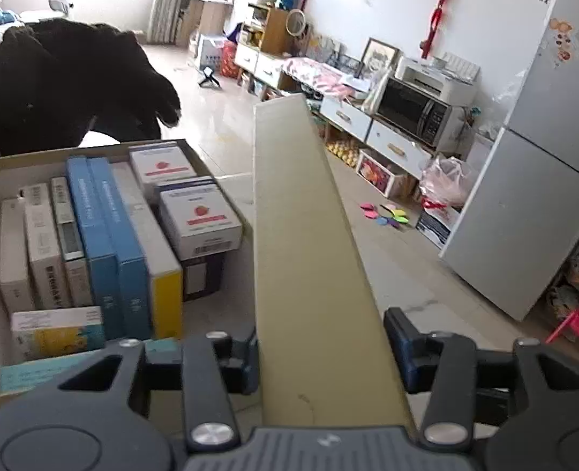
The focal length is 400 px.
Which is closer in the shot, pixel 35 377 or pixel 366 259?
pixel 35 377

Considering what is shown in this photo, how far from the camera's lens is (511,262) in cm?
157.7

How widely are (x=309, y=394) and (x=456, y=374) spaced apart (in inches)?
1.62

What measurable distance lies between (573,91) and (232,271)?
148.1cm

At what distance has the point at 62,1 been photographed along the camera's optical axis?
119.95 inches

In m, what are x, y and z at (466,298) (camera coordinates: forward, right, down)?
(1.741, 0.829, 0.304)

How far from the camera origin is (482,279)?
1716 millimetres

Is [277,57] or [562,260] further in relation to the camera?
[277,57]

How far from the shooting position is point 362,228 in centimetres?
205.5

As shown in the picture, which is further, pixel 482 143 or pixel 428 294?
pixel 482 143

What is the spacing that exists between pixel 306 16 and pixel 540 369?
11.476ft

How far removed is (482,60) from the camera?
196.3cm

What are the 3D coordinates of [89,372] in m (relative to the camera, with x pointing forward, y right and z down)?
(0.083, -0.049, 0.033)

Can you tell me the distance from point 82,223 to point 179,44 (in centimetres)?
483.4

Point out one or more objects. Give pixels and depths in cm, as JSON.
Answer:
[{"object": "flat tan cardboard lid", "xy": [306, 236], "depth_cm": 14.8}, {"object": "silver fridge", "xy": [552, 161], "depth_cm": 131.6}, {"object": "microwave", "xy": [413, 110], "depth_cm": 208.8}]

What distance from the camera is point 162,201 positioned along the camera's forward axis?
1.192 feet

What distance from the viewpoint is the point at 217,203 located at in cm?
37.0

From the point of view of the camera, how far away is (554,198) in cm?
134.8
